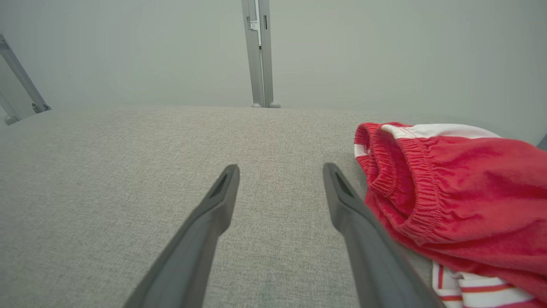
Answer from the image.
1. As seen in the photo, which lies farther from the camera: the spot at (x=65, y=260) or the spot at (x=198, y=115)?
spot at (x=198, y=115)
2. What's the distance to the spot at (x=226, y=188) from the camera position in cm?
9.0
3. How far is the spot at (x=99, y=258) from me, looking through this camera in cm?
17.9
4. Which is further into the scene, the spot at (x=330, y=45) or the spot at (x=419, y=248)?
spot at (x=330, y=45)
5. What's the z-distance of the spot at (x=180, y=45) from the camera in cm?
67.6
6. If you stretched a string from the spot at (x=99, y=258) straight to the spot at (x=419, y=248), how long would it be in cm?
26.8
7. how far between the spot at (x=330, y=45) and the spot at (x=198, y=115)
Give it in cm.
45.0
